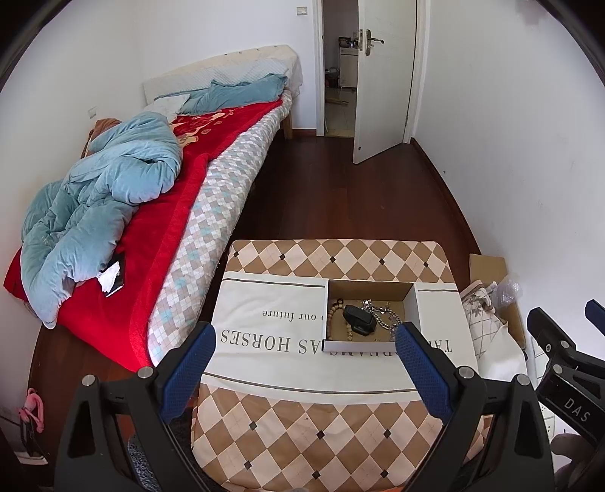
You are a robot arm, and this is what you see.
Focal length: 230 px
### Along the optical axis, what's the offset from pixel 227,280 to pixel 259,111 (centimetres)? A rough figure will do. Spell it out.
Seventy-one centimetres

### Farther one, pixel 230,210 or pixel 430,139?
Pixel 430,139

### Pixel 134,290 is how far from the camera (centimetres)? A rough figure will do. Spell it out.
Forty-five centimetres

